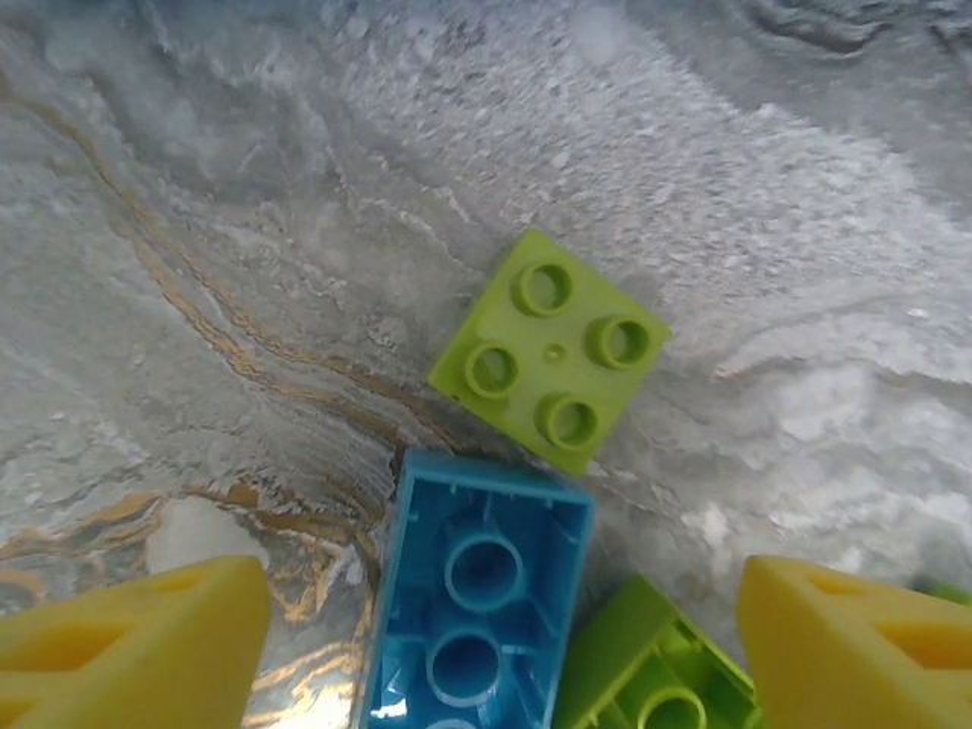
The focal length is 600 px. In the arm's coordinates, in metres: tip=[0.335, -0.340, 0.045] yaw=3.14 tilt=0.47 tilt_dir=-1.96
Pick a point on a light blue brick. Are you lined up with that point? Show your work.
Light blue brick: pixel (479, 585)
Going straight down, the gripper lands at: (494, 575)
Offset right in the picture ≈ -0.003 m
Offset up in the picture ≈ -0.002 m
Picture right, in the arm's axes = (cos(yaw), sin(yaw)) = (cos(3.14), sin(3.14)) = (-1.000, 0.002)
Picture up, in the arm's axes = (-sin(yaw), cos(yaw)) = (-0.002, -1.000)
Move = offset right × picture right + offset up × picture up = -0.003 × (-1.000, 0.002) + (-0.002) × (-0.002, -1.000) = (0.003, 0.002) m
Goal = tip + move = (0.335, -0.340) + (0.003, 0.002) = (0.338, -0.338) m
Distance to move = √(0.003² + 0.002²) = 0.004 m
Lined up (within 0.02 m)? 0.004 < 0.02, so yes
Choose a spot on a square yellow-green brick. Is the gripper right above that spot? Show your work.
Square yellow-green brick: pixel (550, 353)
Going straight down, the gripper lands at: (494, 575)
Offset right in the picture ≈ 0.010 m
Offset up in the picture ≈ 0.037 m
Picture right, in the arm's axes = (cos(yaw), sin(yaw)) = (cos(3.14), sin(3.14)) = (-1.000, 0.002)
Picture up, in the arm's axes = (-sin(yaw), cos(yaw)) = (-0.002, -1.000)
Move = offset right × picture right + offset up × picture up = 0.010 × (-1.000, 0.002) + 0.037 × (-0.002, -1.000) = (-0.010, -0.037) m
Goal = tip + move = (0.335, -0.340) + (-0.010, -0.037) = (0.325, -0.377) m
Distance to move = √((-0.010)² + (-0.037)²) = 0.038 m
Lined up (within 0.02 m)? 0.038 ≥ 0.02, so no
